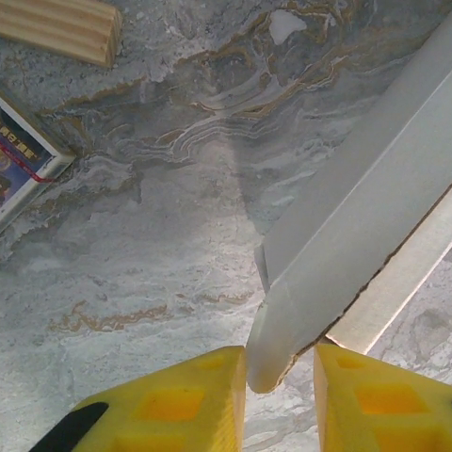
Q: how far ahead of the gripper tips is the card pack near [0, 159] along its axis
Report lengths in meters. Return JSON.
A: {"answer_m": 0.118}
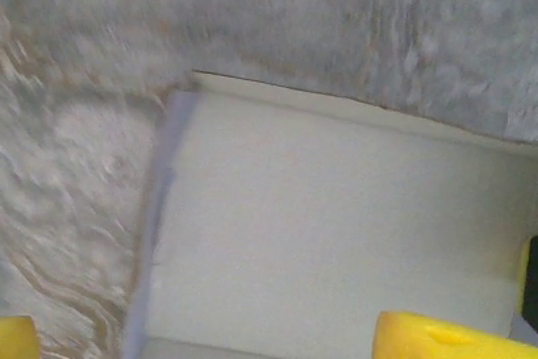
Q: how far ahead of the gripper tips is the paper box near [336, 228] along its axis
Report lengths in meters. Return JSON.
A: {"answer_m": 0.170}
